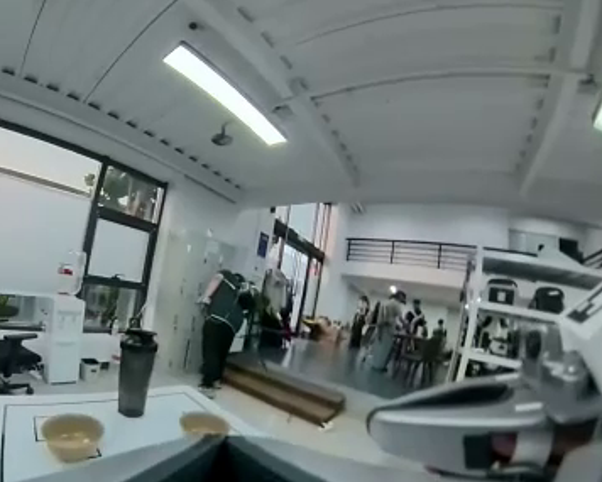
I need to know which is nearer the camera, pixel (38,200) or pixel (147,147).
Comparing pixel (38,200) with pixel (147,147), the nearer to the camera is pixel (38,200).

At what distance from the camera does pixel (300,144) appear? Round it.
The distance from the camera to pixel (300,144) is 2.9 m.

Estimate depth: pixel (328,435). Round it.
Pixel (328,435) has a depth from the camera of 2.0 m.

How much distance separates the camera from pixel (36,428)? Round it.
Relative to the camera, pixel (36,428) sits at a depth of 0.2 m.

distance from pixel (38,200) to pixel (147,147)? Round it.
The direct distance between pixel (38,200) and pixel (147,147) works out to 1.4 m.

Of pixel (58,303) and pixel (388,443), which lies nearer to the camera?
Between pixel (58,303) and pixel (388,443), the one closer to the camera is pixel (388,443).

